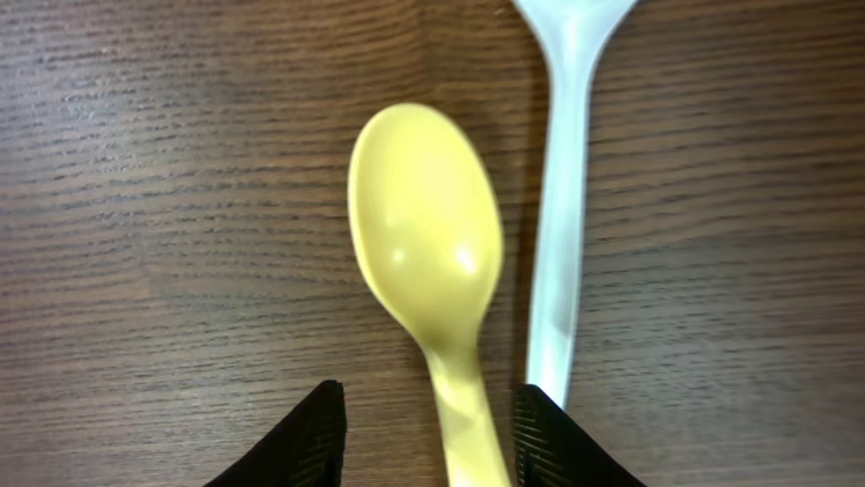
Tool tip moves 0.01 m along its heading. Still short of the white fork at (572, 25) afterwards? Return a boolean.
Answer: True
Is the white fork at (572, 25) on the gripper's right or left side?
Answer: That's right.
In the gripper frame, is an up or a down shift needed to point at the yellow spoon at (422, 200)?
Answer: Shift up.
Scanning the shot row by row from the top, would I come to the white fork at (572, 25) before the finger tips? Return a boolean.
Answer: True.
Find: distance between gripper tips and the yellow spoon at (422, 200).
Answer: It measures 0.044 m.
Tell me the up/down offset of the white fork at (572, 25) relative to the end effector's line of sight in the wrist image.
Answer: 0.074 m up in the tool frame.
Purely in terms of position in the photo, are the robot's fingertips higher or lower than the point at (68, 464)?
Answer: The robot's fingertips are higher in the photo.
